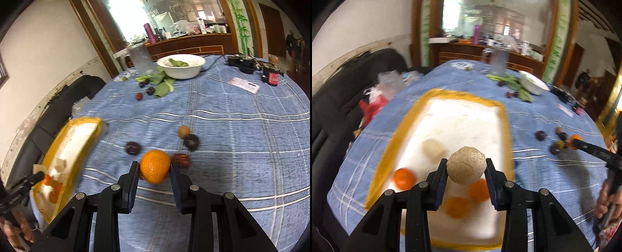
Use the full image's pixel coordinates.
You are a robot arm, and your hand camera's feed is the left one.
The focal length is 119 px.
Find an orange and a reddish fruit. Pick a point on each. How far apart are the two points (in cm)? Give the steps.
Orange: at (155, 166), depth ≈ 10.2 cm
Reddish fruit: at (182, 160), depth ≈ 15.7 cm
Gap in the image plane ≈ 3.9 cm
Depth gap = 15.7 - 10.2 = 5.5 cm
Distance = sqrt(gap in the image plane^2 + depth gap^2) = sqrt(3.9^2 + 5.5^2) = 6.7 cm
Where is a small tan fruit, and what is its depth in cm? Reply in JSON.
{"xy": [183, 131], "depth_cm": 18.7}
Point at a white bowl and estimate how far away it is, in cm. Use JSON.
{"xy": [182, 74], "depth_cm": 30.7}
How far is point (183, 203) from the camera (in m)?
0.064
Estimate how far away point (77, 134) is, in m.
0.347
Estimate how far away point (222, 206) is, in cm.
5.6
